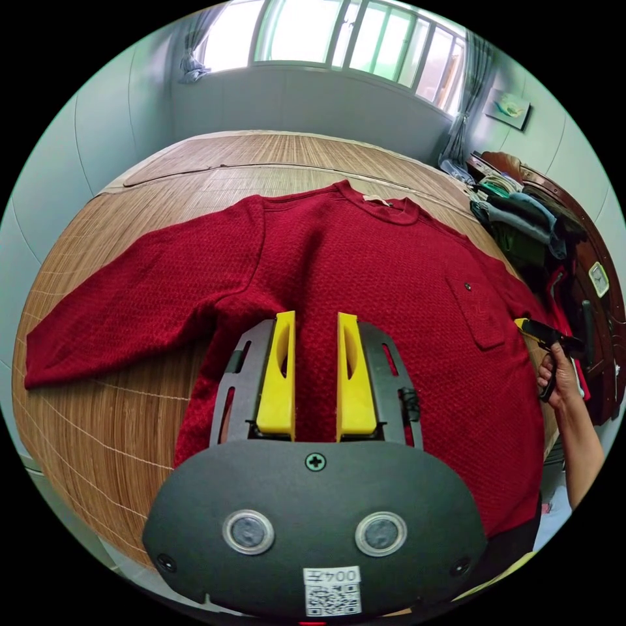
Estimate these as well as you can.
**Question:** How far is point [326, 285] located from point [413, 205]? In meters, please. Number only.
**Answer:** 0.335

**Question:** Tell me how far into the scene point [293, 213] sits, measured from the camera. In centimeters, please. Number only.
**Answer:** 25.7

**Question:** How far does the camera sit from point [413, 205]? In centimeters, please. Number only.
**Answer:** 34.2

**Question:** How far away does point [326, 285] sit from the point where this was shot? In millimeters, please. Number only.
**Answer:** 205

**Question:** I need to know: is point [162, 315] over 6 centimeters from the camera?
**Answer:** Yes.

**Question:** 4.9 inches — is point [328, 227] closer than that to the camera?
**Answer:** No.

